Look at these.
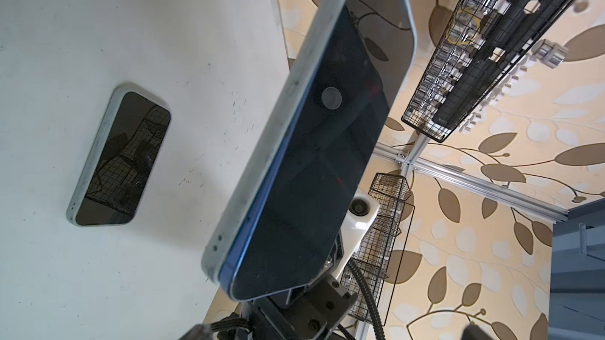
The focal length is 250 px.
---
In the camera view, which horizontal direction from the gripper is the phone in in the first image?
Left.
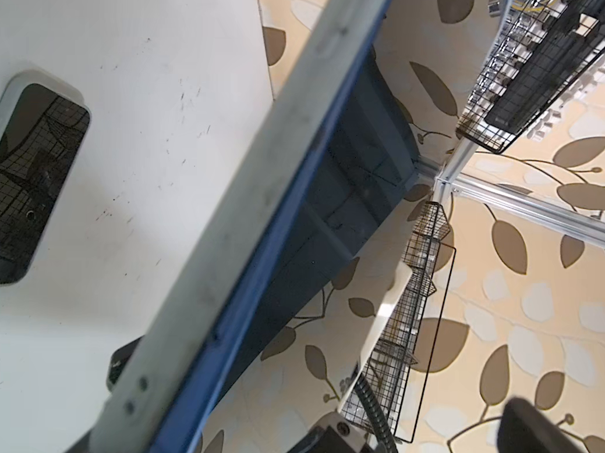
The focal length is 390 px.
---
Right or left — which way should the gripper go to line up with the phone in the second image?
Left.
